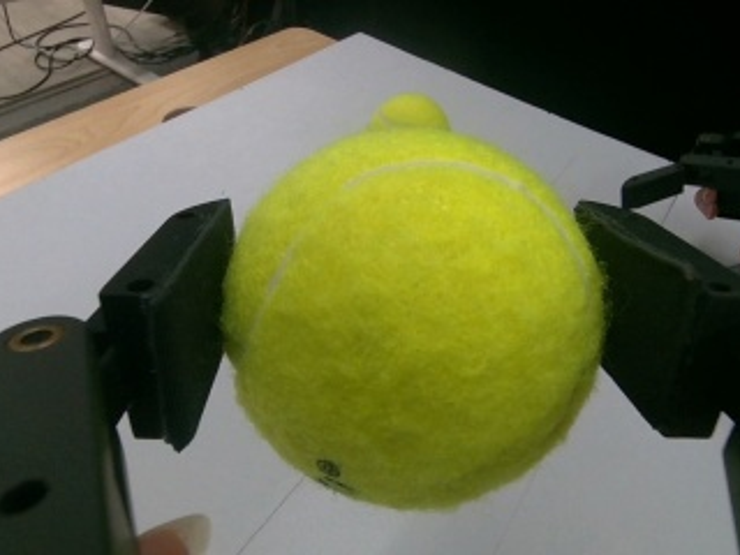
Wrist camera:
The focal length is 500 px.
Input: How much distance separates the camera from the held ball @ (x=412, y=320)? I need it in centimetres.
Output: about 5.6 centimetres
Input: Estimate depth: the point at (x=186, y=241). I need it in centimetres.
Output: about 8.5 centimetres
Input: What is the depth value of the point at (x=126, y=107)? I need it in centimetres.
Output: about 48.8 centimetres
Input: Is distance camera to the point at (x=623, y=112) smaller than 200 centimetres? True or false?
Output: true
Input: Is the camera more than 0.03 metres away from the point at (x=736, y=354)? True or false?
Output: true
